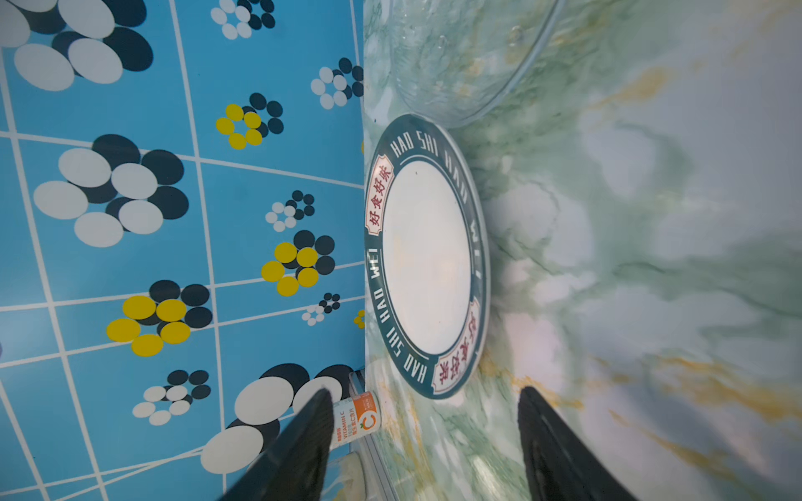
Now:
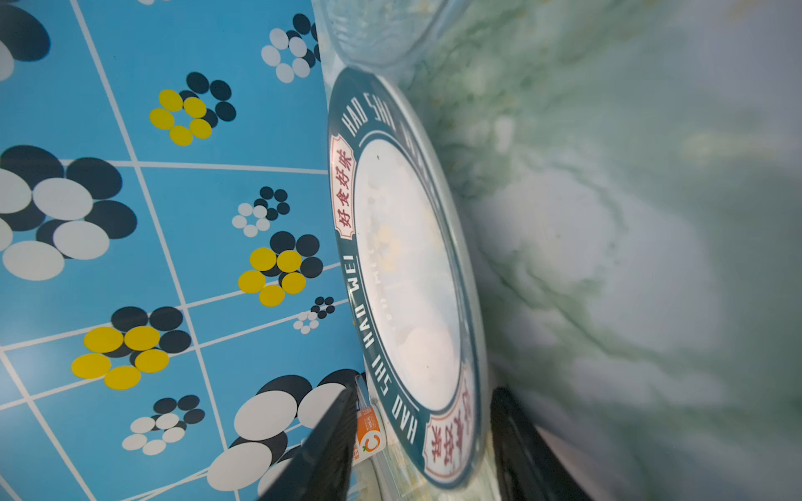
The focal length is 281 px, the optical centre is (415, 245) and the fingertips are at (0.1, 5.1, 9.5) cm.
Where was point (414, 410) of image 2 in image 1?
[424, 360]
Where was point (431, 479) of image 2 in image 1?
[437, 395]
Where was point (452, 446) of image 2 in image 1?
[458, 364]
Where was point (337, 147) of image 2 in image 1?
[380, 163]
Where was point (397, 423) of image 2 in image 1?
[408, 373]
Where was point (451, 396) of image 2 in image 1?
[459, 332]
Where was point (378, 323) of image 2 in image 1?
[394, 302]
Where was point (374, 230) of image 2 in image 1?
[402, 226]
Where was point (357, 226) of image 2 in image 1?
[385, 224]
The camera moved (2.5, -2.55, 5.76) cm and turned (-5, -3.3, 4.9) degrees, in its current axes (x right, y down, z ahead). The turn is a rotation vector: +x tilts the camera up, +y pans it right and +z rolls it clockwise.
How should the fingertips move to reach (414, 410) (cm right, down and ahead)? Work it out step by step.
Same point in image 1: (424, 360)
Lens distortion: small
With the camera's turn undone = (424, 360) rotated by (5, 3.3, -4.9) degrees = (448, 331)
Shift in y = 331 − 410 = -79 px
Pixels from centre = 331 − 245 = 86 px
Depth = (focal length × move down − pixels from centre × move ahead) / shift = (281 × (-2.55) − 86 × 5.76) / (-79) = (-716.55 − 495.36) / (-79) = -1211.91 / (-79) = 15.3 cm
Right of the camera ≈ -0.1 cm
Down from the camera ≈ 8.4 cm
Offset = (right, down, depth) − fingertips = (-0.1, 8.4, 15.3) − (0.1, 5.1, 9.5) = (-0.2, 3.3, 5.8) cm
Is that point where the fingertips would close? no
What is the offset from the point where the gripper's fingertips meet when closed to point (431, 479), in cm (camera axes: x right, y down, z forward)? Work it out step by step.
Same point in image 1: (437, 395)
Lens distortion: small
With the camera's turn undone = (437, 395) rotated by (5, 3.3, -4.9) degrees = (463, 363)
Shift in y = 363 − 479 = -116 px
Pixels from centre = 363 − 245 = 118 px
Depth = (focal length × move down − pixels from centre × move ahead) / shift = (281 × (-2.55) − 118 × 5.76) / (-116) = (-716.55 − 679.68) / (-116) = -1396.23 / (-116) = 12.0 cm
Right of the camera ≈ 0.6 cm
Down from the camera ≈ 9.4 cm
Offset = (right, down, depth) − fingertips = (0.6, 9.4, 12.0) − (0.1, 5.1, 9.5) = (0.5, 4.3, 2.5) cm
Is that point where the fingertips would close? no
